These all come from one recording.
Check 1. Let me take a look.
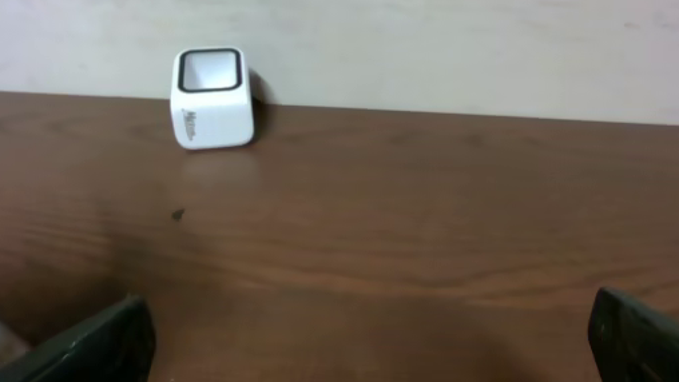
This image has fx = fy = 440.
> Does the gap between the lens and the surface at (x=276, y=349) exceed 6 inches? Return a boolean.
True
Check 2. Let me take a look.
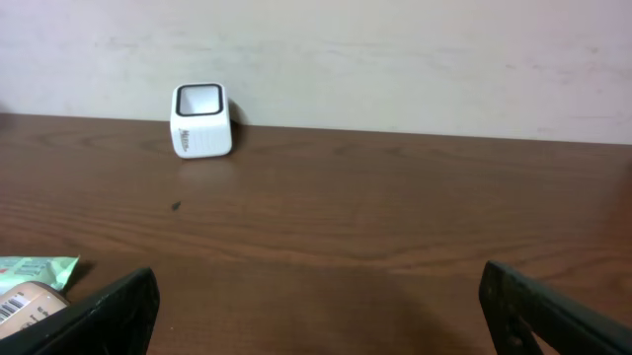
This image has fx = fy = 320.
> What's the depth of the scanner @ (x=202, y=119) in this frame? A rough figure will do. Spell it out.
Eighteen inches.
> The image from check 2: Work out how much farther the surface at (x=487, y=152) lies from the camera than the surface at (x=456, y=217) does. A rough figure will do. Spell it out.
Six inches.
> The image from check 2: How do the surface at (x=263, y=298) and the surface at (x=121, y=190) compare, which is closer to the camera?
The surface at (x=263, y=298).
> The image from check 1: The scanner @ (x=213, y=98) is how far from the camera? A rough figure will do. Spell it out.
Nineteen inches.
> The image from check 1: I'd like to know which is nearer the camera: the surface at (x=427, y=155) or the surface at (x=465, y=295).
The surface at (x=465, y=295).
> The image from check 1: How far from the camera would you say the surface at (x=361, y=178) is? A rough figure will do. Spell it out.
Eighteen inches.
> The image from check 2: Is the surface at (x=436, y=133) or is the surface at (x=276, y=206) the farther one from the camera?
The surface at (x=436, y=133).
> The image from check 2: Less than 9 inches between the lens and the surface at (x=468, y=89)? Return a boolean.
False
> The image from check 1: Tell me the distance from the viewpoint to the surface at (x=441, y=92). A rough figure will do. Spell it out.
Twenty-two inches.
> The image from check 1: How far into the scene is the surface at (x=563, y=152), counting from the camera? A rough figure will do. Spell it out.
Nineteen inches.
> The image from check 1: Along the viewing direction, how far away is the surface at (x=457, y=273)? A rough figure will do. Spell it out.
Thirteen inches.
